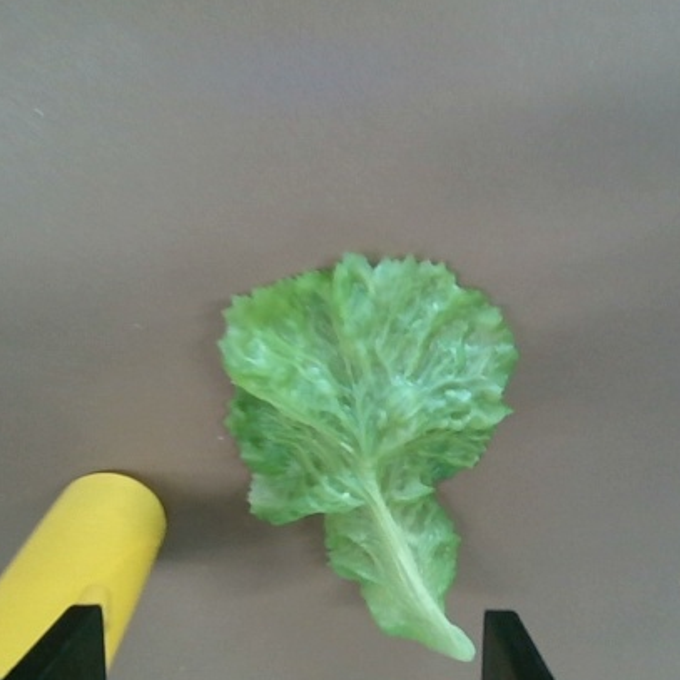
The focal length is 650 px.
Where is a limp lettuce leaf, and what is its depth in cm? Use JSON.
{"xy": [368, 370], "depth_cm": 24.3}
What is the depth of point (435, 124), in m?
0.225
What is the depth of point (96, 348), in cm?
25.8
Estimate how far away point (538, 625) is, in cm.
31.6
